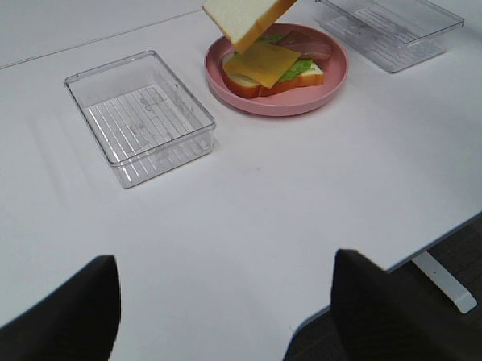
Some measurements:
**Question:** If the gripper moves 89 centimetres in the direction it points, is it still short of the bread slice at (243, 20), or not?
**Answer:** No

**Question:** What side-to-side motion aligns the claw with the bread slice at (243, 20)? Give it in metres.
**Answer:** For the fingers to line up with the bread slice at (243, 20), the hand should shift 0.031 metres to the right.

